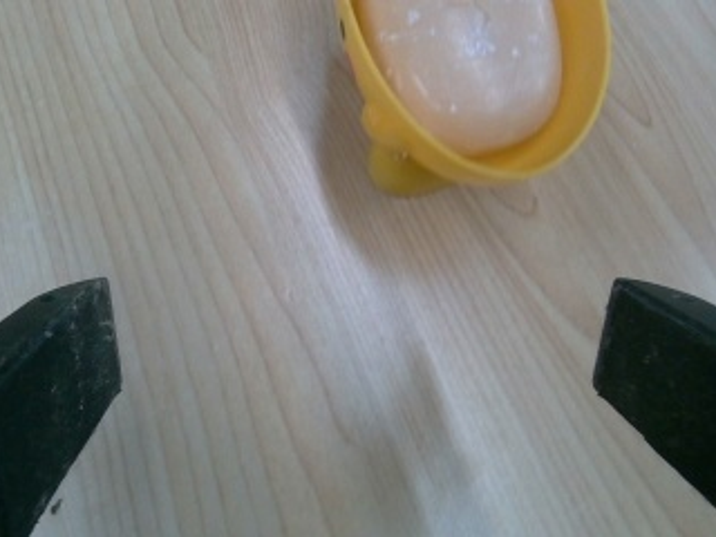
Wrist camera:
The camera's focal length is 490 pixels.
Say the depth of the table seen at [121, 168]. 170 millimeters.
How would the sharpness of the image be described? Somewhat soft and slightly grainy.
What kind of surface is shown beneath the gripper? It is a light-coloured surface with a visible wood grain.
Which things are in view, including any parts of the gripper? A yellow dish, a pale soap-like bar, a wood-grain surface and two dark gripper fingers.
